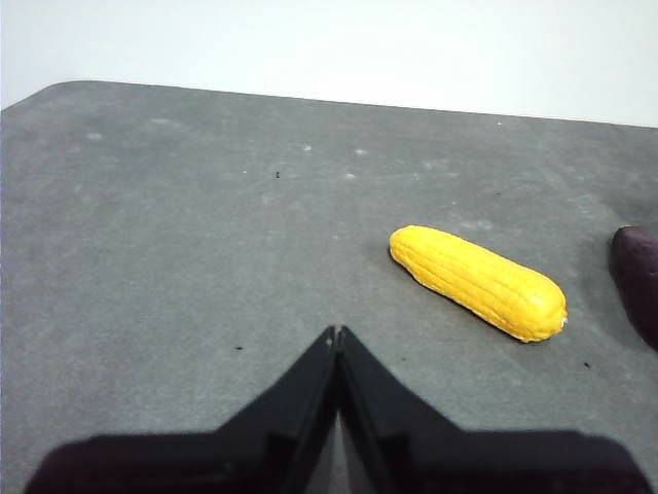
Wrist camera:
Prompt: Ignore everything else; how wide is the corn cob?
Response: Just about 0.043 metres.

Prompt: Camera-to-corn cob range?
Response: Depth: 0.309 metres.

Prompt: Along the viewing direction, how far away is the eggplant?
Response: It's roughly 0.345 metres from the lens.

